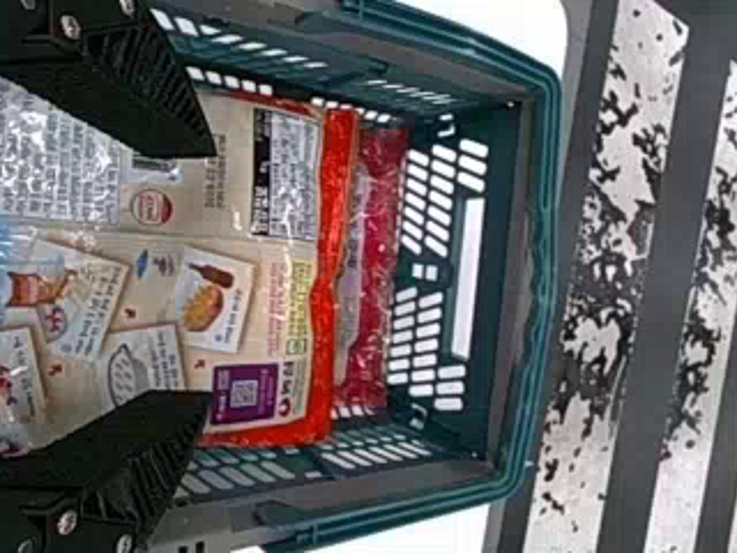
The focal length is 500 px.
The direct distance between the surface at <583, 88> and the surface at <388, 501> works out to 1.630 m.
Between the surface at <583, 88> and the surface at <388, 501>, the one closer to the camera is the surface at <388, 501>.
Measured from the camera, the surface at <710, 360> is 2.074 m away.
